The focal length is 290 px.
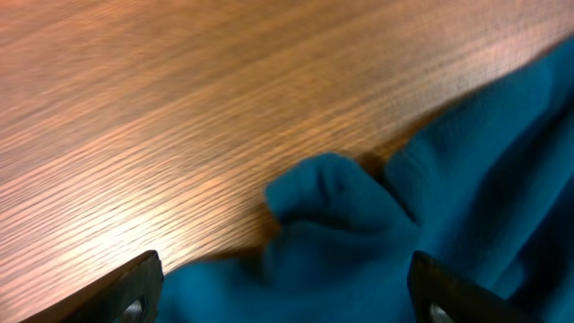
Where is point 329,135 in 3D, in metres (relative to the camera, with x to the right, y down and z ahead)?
(0.024, -0.015, 0.163)

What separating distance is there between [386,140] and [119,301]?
0.142 m

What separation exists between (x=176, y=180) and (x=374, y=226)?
0.361ft

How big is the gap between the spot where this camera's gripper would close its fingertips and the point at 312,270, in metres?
0.065

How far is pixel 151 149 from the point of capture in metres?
0.159

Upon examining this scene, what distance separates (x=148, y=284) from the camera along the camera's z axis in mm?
86

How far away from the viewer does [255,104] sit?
0.162m

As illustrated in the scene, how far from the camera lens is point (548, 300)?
0.517 ft

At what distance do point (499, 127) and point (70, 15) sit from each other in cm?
24.9

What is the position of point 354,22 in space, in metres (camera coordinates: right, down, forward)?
(0.039, -0.080, 0.167)

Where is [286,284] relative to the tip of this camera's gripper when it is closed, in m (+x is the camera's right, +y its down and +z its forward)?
(0.001, 0.031, 0.058)

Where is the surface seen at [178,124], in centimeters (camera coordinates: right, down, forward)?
(-6.0, -2.1, 16.0)

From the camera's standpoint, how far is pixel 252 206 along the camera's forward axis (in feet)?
0.522

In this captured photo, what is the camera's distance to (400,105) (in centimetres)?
16.5

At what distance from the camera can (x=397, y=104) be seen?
16.5 cm

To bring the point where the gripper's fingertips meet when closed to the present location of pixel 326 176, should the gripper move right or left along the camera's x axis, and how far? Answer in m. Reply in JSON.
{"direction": "right", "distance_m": 0.022}

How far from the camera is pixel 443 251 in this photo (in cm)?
16.1

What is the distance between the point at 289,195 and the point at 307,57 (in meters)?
0.078

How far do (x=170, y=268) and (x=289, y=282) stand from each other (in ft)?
0.210

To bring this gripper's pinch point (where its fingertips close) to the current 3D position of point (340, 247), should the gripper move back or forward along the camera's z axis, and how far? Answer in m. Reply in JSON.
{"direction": "forward", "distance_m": 0.060}

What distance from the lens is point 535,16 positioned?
17.1 centimetres
